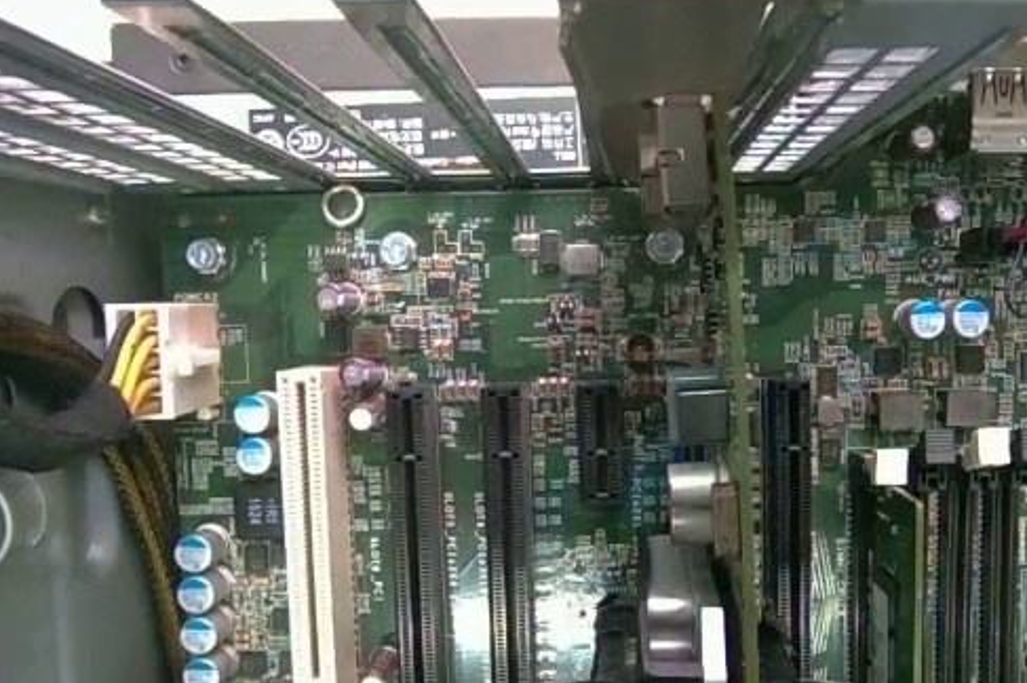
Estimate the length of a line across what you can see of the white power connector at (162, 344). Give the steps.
True span ≈ 2.2 cm
Edges: (161, 304), (166, 418)
Span in pixels = √((166 - 161)² + (418 - 304)²) = 114 px
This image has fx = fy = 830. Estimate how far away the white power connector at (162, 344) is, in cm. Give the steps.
Depth = focal length · true span / span in pixels = 830 · 2.2 / 114 = 16.0 cm
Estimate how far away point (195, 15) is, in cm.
7.9
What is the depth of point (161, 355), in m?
0.159
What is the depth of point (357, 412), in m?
0.173
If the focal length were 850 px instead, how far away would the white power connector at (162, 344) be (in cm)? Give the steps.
Depth = focal length · true span / span in pixels = 850 · 2.2 / 114 = 16.4 cm
